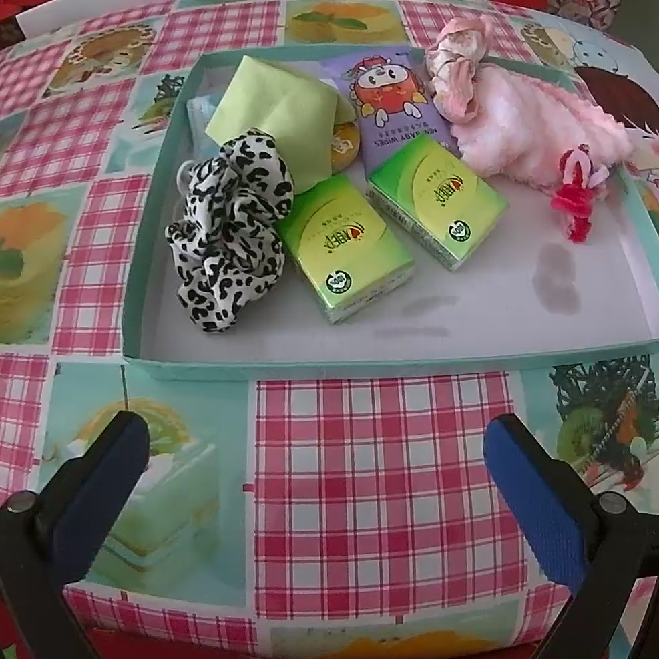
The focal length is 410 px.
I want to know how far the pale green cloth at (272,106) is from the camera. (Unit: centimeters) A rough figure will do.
20 cm, roughly.
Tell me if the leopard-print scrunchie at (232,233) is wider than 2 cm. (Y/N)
Y
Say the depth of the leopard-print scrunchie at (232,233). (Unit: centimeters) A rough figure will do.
It's 18 cm away.
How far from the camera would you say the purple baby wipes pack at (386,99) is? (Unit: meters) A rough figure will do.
0.23 m.
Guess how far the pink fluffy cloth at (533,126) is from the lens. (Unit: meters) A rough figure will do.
It's 0.21 m away.
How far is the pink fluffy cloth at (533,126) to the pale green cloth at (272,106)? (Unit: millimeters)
Looks like 154 mm.
